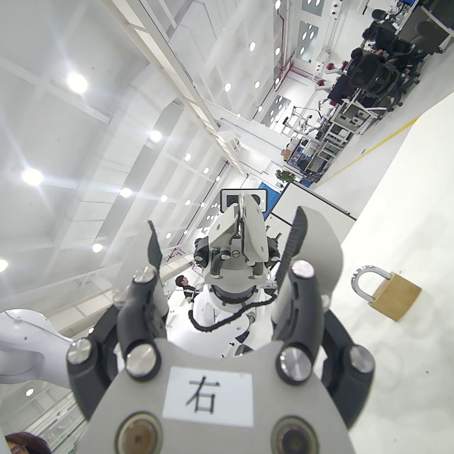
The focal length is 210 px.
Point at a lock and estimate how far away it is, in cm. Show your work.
Location: (390, 295)
Edge pixels: (372, 307), (393, 272)
Apparent size = √((393 − 372)² + (307 − 272)²) = 41 px
Real size ≈ 4.4 cm
Distance = focal length × real size ÷ apparent size = 210 × 4.4 ÷ 41 = 22.5 cm
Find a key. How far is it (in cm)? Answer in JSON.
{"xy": [240, 210], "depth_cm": 18.9}
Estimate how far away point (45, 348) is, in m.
0.397
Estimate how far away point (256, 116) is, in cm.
637.2
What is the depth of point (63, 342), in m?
0.430
